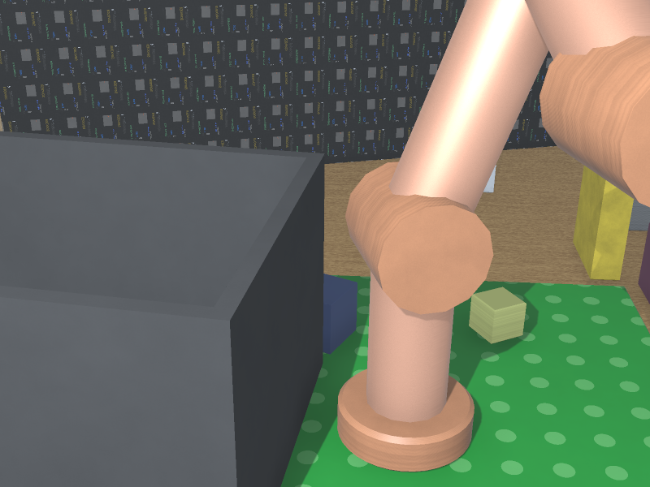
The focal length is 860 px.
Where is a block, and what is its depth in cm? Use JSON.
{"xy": [497, 315], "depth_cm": 87.6}
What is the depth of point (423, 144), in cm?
63.1
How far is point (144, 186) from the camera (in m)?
0.792
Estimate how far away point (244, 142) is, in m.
3.989
